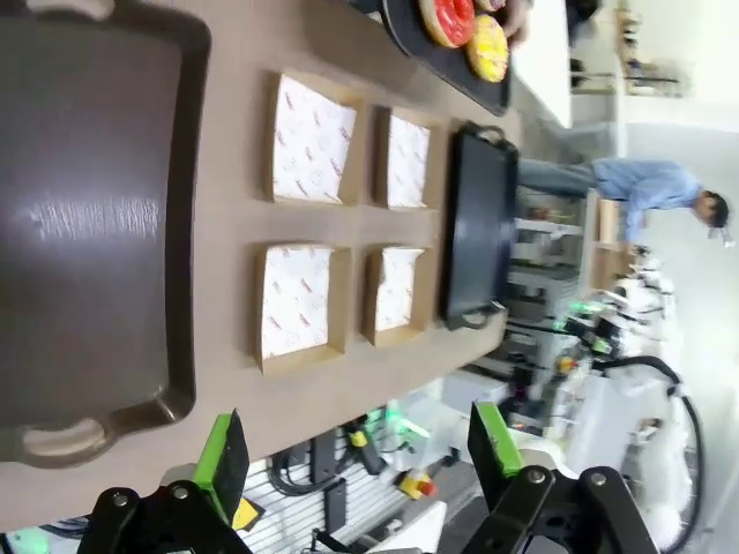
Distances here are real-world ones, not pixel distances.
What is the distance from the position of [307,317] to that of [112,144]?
1.012ft

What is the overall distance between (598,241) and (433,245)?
1.74m

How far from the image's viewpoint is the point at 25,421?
0.27 metres

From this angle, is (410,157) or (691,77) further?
(691,77)

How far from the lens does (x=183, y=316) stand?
36.8 centimetres

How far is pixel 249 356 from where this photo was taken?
46.0 cm

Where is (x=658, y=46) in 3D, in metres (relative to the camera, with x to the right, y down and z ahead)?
(2.975, -2.413, 3.033)

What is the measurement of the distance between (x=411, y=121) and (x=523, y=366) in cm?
204.4

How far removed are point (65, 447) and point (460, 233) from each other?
698 mm

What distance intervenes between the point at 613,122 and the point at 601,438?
2.72 m

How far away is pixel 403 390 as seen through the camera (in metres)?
0.72

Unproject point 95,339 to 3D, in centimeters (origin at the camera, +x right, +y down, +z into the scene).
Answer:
(-24.5, 5.2, 31.7)

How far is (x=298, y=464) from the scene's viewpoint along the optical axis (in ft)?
2.47

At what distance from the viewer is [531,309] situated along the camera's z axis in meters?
2.37

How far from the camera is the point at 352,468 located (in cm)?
88.0

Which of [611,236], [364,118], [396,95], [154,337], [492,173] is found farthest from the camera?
[611,236]

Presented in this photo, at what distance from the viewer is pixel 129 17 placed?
0.27 meters

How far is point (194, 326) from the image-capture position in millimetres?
399

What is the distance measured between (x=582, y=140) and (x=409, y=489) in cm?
363.7

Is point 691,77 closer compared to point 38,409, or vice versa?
point 38,409

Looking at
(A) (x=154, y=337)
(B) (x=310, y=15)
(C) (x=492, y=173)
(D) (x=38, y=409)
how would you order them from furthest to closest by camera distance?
(C) (x=492, y=173), (B) (x=310, y=15), (A) (x=154, y=337), (D) (x=38, y=409)

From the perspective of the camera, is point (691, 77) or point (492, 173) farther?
point (691, 77)

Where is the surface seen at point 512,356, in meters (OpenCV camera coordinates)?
(0.868, 0.446, 2.400)
